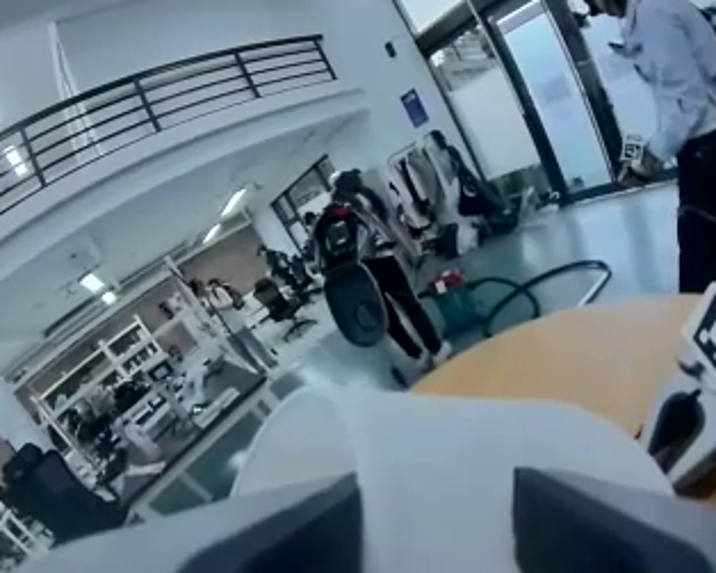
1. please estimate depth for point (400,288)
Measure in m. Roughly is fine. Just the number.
1.9
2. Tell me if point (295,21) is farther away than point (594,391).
Yes.
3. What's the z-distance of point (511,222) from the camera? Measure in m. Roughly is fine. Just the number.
3.7
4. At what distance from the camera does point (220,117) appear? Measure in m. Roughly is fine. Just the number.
3.3
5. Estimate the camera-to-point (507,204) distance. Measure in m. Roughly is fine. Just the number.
3.9
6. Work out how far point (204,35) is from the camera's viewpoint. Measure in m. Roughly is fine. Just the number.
3.5
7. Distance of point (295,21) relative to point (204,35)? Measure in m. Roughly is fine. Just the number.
1.3
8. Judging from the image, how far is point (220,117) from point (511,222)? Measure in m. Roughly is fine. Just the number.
3.4
